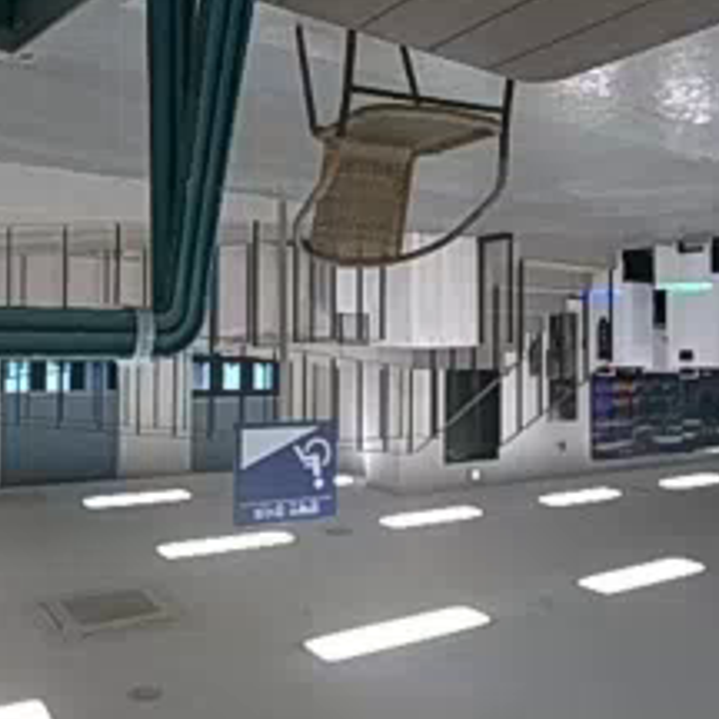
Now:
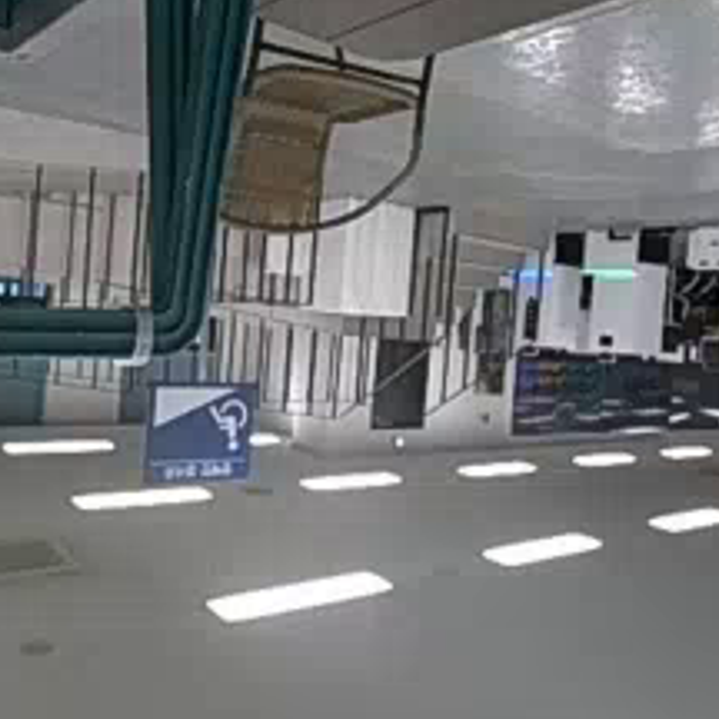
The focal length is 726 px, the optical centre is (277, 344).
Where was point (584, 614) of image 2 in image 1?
[696, 639]
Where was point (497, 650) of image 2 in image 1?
[609, 680]
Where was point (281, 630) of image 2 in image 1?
[382, 668]
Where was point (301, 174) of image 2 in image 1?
[387, 209]
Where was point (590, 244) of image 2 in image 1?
[660, 259]
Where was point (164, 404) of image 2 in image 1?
[250, 445]
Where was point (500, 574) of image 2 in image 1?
[600, 602]
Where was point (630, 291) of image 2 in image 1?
[708, 303]
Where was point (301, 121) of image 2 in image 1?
[384, 157]
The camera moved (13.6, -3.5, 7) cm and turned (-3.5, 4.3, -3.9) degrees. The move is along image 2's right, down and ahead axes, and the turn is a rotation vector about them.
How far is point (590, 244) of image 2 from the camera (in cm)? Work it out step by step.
Match in image 1: (660, 259)
Lens distortion: small
Without the rotation = (660, 259) rotated by (3.5, -4.3, 3.9) degrees = (602, 241)
Shift in x = 602 − 590 = 12 px
Pixels from centre = 602 − 277 = 325 px
Depth = (focal length × move right − pixels from centre × move ahead) ÷ shift = (726 × 13.6 − 325 × 7) ÷ 12 = (9873.6 − 2275) ÷ 12 = 7598.6 ÷ 12 = 633.2 cm
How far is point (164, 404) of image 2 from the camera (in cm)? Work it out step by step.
Match in image 1: (250, 445)
Lens distortion: small
Without the rotation = (250, 445) rotated by (3.5, -4.3, 3.9) degrees = (190, 397)
Shift in x = 190 − 164 = 26 px
Pixels from centre = 190 − 277 = -87 px
Depth = (focal length × move right − pixels from centre × move ahead) ÷ shift = (726 × 13.6 − (-87) × 7) ÷ 26 = (9873.6 − (-609)) ÷ 26 = 10482.6 ÷ 26 = 403.2 cm
